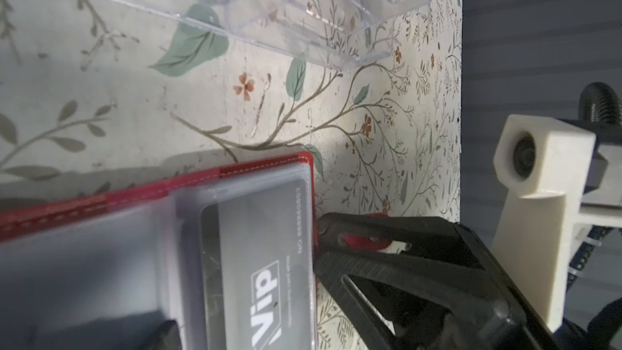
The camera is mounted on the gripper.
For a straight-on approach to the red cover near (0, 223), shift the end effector 6.8 centimeters to the left and 4.3 centimeters up.
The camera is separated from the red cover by 7.0 centimeters.
